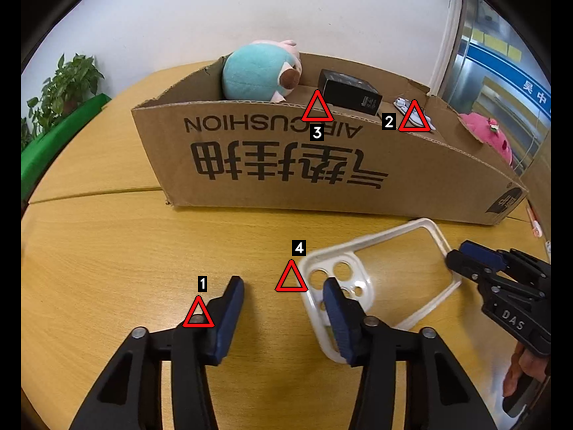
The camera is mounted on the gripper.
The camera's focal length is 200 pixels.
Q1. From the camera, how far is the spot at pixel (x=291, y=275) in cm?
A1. about 13.5cm

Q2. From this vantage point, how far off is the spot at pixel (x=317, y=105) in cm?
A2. about 28.0cm

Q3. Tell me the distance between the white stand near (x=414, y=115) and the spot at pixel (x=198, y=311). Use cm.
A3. about 45.2cm

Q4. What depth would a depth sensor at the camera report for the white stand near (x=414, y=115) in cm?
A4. about 29.2cm

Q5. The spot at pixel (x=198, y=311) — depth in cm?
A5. about 11.5cm

